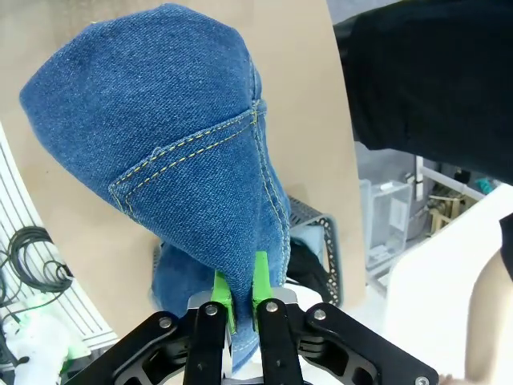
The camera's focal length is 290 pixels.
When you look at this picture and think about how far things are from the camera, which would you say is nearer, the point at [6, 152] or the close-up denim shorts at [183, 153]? the close-up denim shorts at [183, 153]
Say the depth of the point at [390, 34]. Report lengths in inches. The depth is 18.3 inches.
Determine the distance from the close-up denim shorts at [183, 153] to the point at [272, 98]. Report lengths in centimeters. Looks like 39.8 centimeters.
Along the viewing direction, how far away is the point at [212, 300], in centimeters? 10.5 centimeters from the camera.
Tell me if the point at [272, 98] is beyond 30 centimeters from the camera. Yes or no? Yes
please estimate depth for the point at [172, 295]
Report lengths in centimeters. That's 17.6 centimeters.
